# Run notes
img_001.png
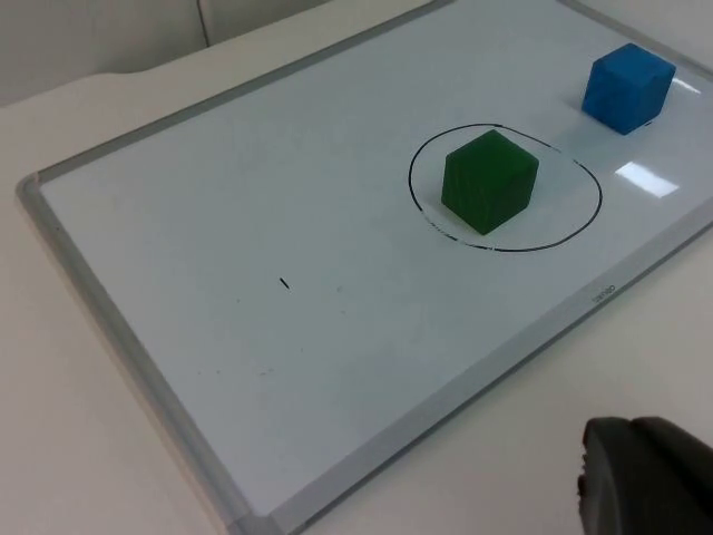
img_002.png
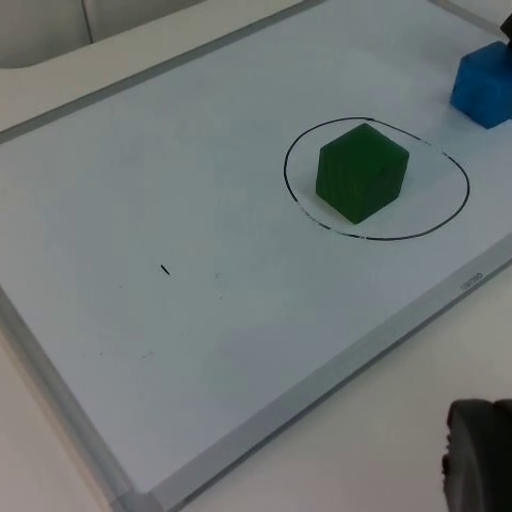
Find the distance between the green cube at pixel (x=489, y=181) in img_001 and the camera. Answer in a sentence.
I'd say 499 mm.

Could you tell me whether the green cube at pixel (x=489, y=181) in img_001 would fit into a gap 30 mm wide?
No.

